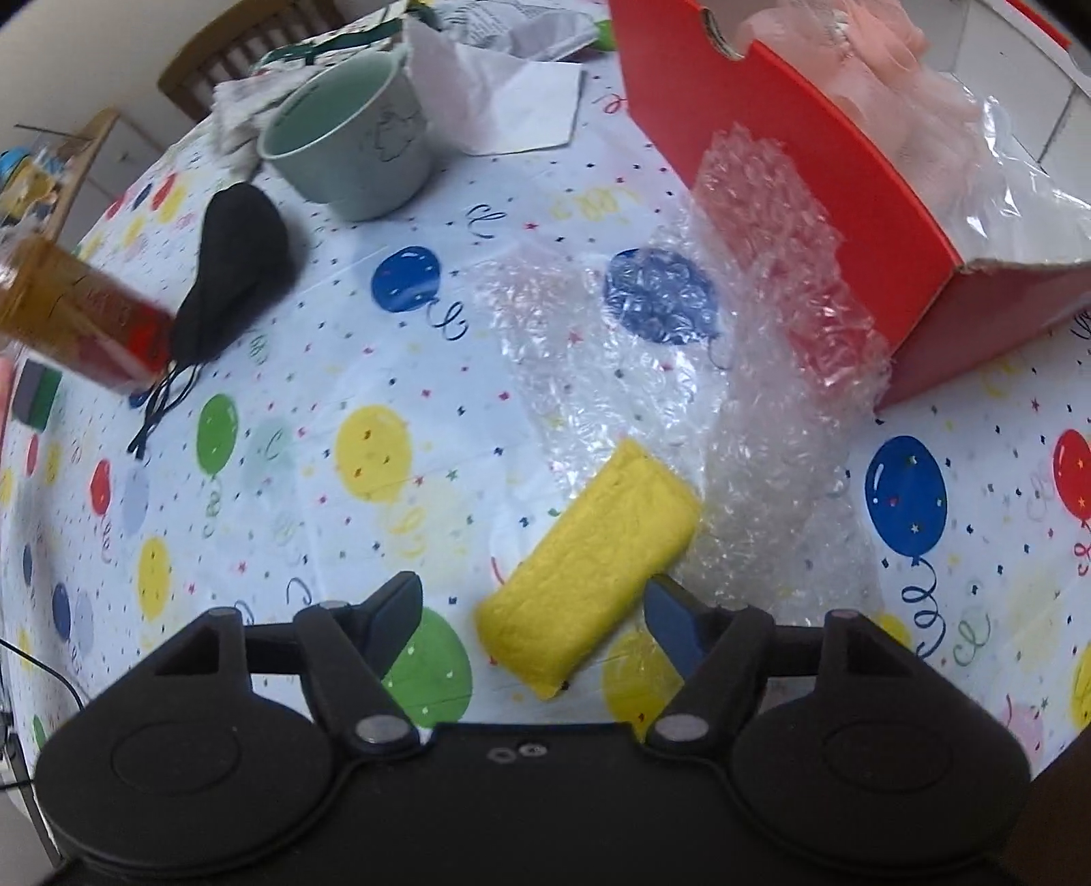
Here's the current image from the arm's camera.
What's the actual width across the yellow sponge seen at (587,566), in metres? 0.041 m or so.
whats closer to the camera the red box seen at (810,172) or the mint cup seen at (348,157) Closer: the red box
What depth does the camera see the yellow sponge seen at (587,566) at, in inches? About 6.7 in.
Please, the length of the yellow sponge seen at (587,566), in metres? Maybe 0.093 m.
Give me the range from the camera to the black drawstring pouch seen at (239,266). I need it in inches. 9.7 in.
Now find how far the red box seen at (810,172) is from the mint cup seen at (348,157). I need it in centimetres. Estimated: 20.4 cm.
